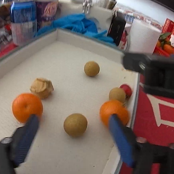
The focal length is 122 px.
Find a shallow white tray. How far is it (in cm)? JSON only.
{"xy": [1, 66], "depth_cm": 17.4}
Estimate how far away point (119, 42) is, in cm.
31.1
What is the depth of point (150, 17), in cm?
138.2
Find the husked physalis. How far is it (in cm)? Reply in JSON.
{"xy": [42, 87], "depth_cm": 15.0}
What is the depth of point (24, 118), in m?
0.119
